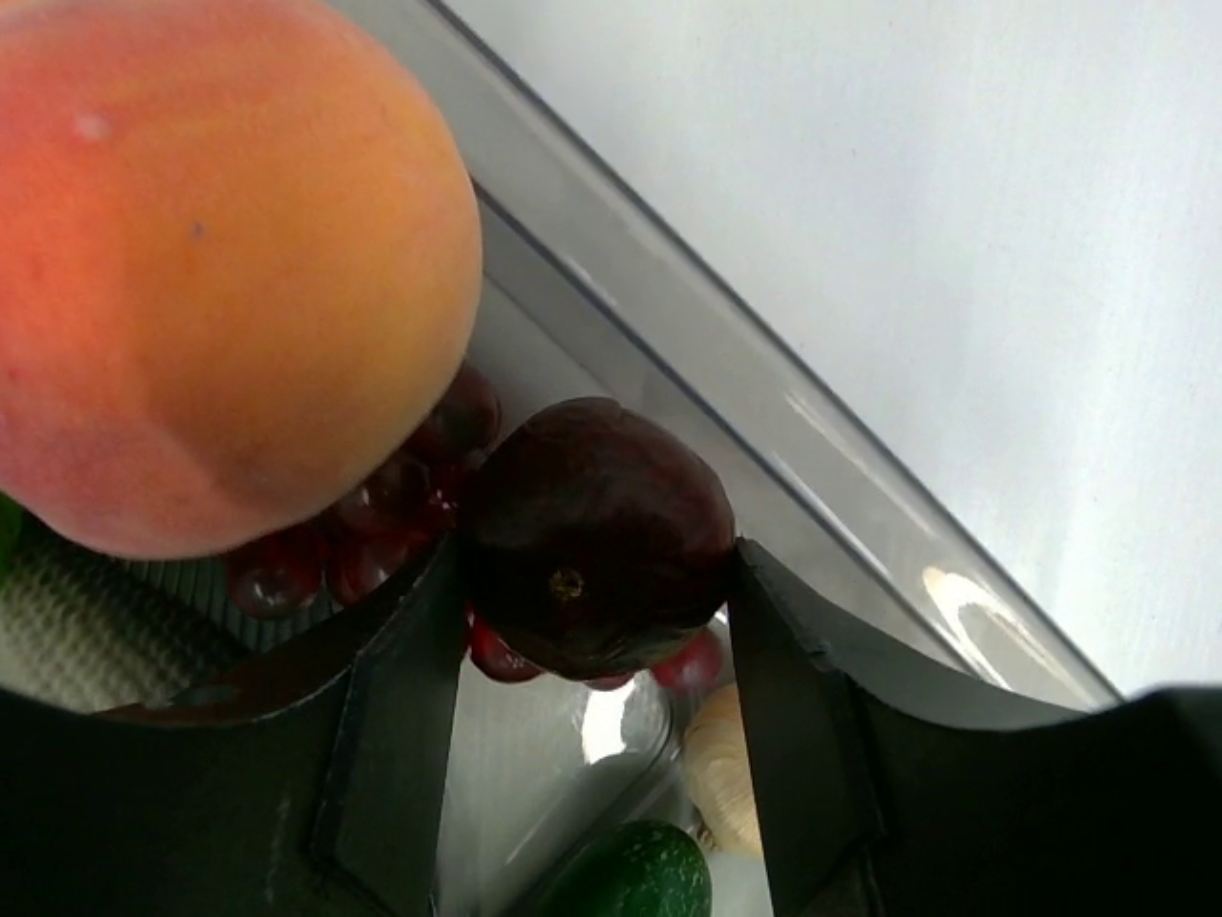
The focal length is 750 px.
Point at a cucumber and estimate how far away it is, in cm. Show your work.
Pixel: (642, 870)
Edge pixels: (564, 868), (707, 868)
Size in the image = 707 − 564 = 143 px
Actual size ≈ 3.9 cm
Distance = focal length × actual size ÷ size in the image = 750 × 3.9 ÷ 143 = 20.5 cm
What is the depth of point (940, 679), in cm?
8.1
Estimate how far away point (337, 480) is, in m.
0.10
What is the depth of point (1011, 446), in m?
0.22
